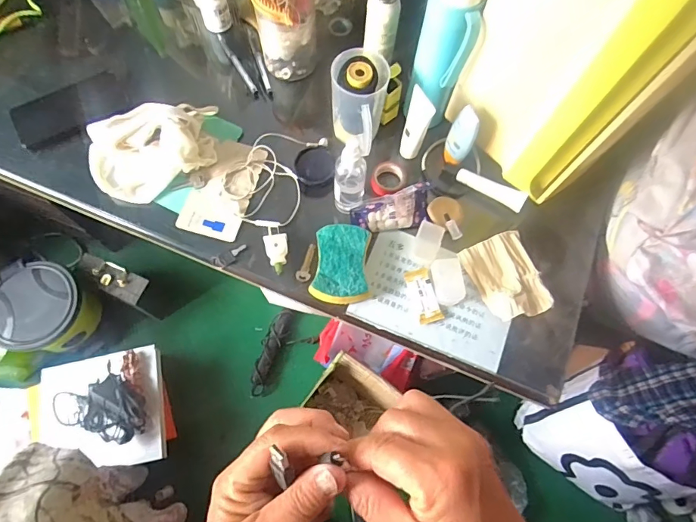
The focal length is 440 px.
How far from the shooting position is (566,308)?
630 millimetres

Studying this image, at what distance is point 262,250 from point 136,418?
2.479ft

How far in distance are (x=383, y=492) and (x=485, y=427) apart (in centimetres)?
113.6

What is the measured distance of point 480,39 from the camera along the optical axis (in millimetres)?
516

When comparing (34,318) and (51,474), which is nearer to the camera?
(51,474)

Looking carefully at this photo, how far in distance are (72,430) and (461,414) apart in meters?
1.048

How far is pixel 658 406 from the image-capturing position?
59.5 cm

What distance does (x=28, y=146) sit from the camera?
0.657 meters

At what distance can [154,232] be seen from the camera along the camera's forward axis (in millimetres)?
633

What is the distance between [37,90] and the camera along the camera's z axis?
958 millimetres

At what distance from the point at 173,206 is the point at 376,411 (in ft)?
2.949

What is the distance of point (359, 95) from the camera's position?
570 millimetres

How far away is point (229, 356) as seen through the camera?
4.474ft

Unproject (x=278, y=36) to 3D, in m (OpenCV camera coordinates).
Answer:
(-0.104, -0.338, 0.658)

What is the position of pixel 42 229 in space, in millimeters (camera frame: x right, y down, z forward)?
(-1007, -104, 1440)

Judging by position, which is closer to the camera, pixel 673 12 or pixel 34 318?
pixel 673 12

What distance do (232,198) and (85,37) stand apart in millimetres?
819

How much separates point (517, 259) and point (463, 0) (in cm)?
33.4

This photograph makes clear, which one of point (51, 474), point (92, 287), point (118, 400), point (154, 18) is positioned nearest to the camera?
point (51, 474)

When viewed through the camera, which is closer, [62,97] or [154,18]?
[62,97]

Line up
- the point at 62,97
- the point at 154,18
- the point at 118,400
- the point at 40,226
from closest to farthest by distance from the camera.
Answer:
the point at 62,97
the point at 154,18
the point at 118,400
the point at 40,226

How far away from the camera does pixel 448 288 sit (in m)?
0.586

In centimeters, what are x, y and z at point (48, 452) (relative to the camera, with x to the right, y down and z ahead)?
(-58.0, 37.2, 84.6)
